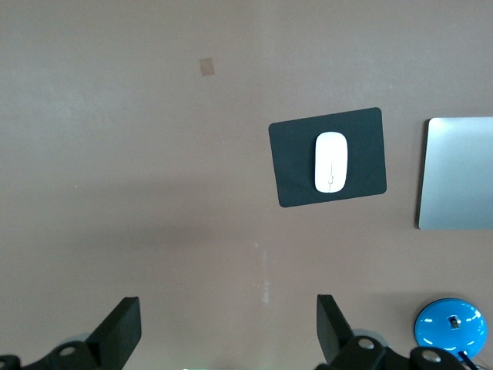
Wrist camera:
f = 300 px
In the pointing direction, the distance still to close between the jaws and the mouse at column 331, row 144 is 388 millimeters.
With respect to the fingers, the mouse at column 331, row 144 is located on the right.
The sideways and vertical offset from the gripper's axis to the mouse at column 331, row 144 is 159 millimeters right and 108 millimeters up.
